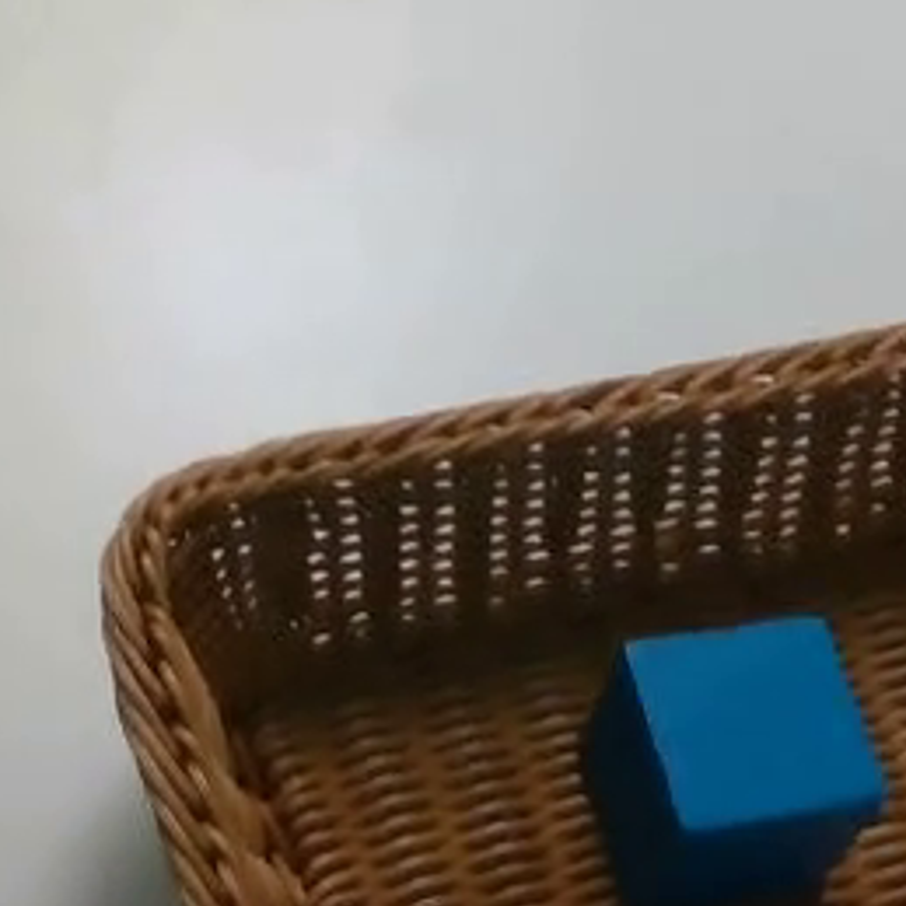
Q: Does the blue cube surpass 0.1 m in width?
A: No.
